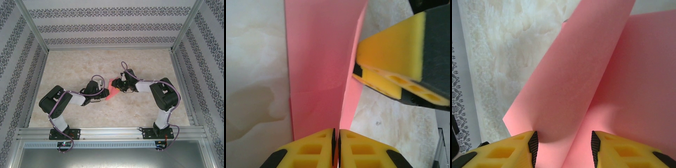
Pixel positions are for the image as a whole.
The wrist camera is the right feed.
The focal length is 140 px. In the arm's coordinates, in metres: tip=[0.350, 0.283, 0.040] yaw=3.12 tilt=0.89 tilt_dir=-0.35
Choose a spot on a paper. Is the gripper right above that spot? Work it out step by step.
Paper: at (599, 77)
Where the gripper would land: (567, 136)
Offset right in the image ≈ 0.011 m
Offset up in the image ≈ 0.040 m
Image right, in the arm's axes = (cos(yaw), sin(yaw)) = (cos(3.12), sin(3.12)) = (-1.000, 0.022)
Image up, in the arm's axes = (-sin(yaw), cos(yaw)) = (-0.022, -1.000)
Move = offset right × image right + offset up × image up = 0.011 × (-1.000, 0.022) + 0.040 × (-0.022, -1.000) = (-0.012, -0.040) m
Target = tip + move = (0.350, 0.283) + (-0.012, -0.040) = (0.338, 0.243) m
Distance to move = √((-0.012)² + (-0.040)²) = 0.042 m
Lined up (within 0.02 m)? 0.042 ≥ 0.02, so no
